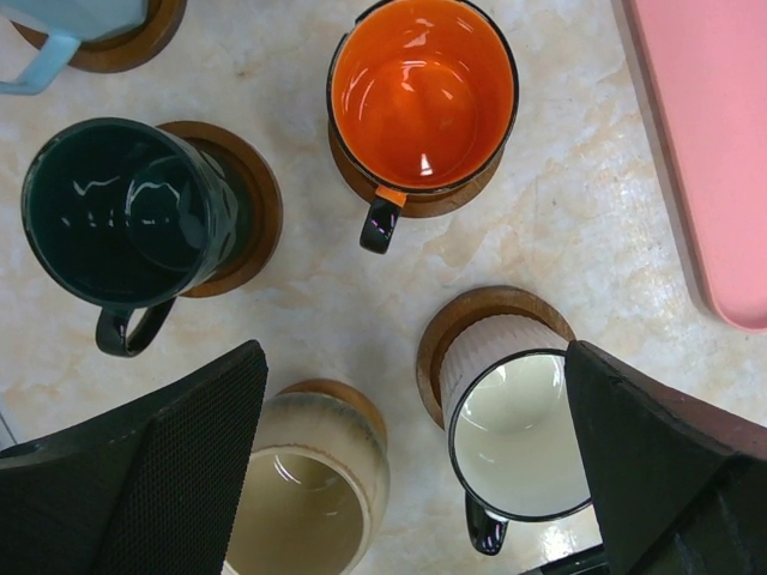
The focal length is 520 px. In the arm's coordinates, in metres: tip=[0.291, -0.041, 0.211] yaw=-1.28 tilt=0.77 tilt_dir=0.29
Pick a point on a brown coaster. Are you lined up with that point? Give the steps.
Brown coaster: pixel (496, 300)
Spot straight below the gripper: (416, 288)
Gap right in the image ≈ 0.051 m
Gap up in the image ≈ -0.007 m
Image right, in the arm's axes = (cos(yaw), sin(yaw)) = (cos(-1.28), sin(-1.28)) = (0.287, -0.958)
Image up, in the arm's axes = (-sin(yaw), cos(yaw)) = (0.958, 0.287)
Move = gap right × image right + gap up × image up = 0.051 × (0.287, -0.958) + (-0.007) × (0.958, 0.287) = (0.008, -0.051) m
New position = tip + move = (0.291, -0.041) + (0.008, -0.051) = (0.299, -0.092) m
Length of the move = √(0.008² + (-0.051)²) = 0.052 m
Lined up (within 0.02 m)? 0.052 ≥ 0.02, so no
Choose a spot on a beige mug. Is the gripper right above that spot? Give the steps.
Beige mug: pixel (315, 479)
Spot straight below the gripper: (416, 288)
Gap right in the image ≈ -0.068 m
Gap up in the image ≈ -0.128 m
Image right, in the arm's axes = (cos(yaw), sin(yaw)) = (cos(-1.28), sin(-1.28)) = (0.287, -0.958)
Image up, in the arm's axes = (-sin(yaw), cos(yaw)) = (0.958, 0.287)
Move = gap right × image right + gap up × image up = -0.068 × (0.287, -0.958) + (-0.128) × (0.958, 0.287) = (-0.142, 0.028) m
New position = tip + move = (0.291, -0.041) + (-0.142, 0.028) = (0.149, -0.013) m
Length of the move = √((-0.142)² + 0.028²) = 0.145 m
Lined up (within 0.02 m)? 0.145 ≥ 0.02, so no
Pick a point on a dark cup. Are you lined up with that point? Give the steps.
Dark cup: pixel (136, 204)
Spot straight below the gripper: (416, 288)
Gap right in the image ≈ -0.170 m
Gap up in the image ≈ 0.053 m
Image right, in the arm's axes = (cos(yaw), sin(yaw)) = (cos(-1.28), sin(-1.28)) = (0.287, -0.958)
Image up, in the arm's axes = (-sin(yaw), cos(yaw)) = (0.958, 0.287)
Move = gap right × image right + gap up × image up = -0.170 × (0.287, -0.958) + 0.053 × (0.958, 0.287) = (0.002, 0.178) m
New position = tip + move = (0.291, -0.041) + (0.002, 0.178) = (0.293, 0.137) m
Length of the move = √(0.002² + 0.178²) = 0.178 m
Lined up (within 0.02 m)? 0.178 ≥ 0.02, so no
